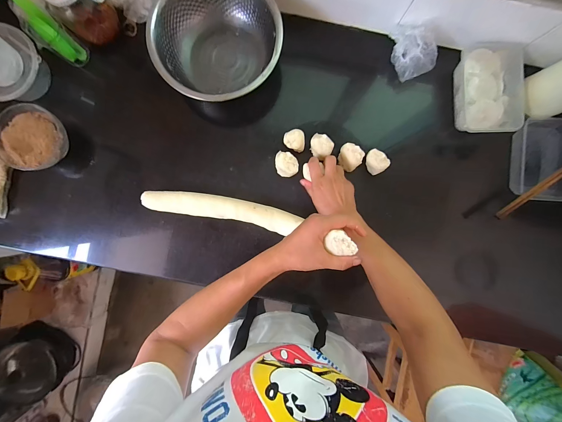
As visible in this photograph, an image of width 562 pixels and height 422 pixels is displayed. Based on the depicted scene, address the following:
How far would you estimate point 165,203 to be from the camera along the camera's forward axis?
468 millimetres

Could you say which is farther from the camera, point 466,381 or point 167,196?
point 167,196

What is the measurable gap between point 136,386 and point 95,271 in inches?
46.56

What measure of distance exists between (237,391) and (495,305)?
135.5 centimetres

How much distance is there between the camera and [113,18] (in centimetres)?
45.8

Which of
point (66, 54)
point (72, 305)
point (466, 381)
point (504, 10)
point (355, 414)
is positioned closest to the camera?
point (355, 414)

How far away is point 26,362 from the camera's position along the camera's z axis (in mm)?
1008

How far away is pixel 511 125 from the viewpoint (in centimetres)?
46.8

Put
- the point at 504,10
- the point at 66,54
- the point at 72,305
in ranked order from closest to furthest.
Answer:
the point at 504,10 < the point at 66,54 < the point at 72,305

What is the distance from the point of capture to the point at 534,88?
0.48m

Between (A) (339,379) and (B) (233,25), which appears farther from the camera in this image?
(B) (233,25)

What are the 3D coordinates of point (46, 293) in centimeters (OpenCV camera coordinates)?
(-103.3, 36.2, 106.8)

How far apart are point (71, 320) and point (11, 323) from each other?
18.8 cm

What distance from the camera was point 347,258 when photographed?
0.33m

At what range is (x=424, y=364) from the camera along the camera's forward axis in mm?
291

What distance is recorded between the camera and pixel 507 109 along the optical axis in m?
0.47

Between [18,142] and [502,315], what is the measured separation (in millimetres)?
1674

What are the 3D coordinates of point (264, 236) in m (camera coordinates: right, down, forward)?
(-0.035, 0.054, 0.510)

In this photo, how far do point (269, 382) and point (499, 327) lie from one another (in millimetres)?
1293

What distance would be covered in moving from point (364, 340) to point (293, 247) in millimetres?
1178

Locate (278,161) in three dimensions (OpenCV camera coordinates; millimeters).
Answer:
(-5, -97, 478)

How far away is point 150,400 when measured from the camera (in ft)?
0.77

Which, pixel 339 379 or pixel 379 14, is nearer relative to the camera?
pixel 339 379
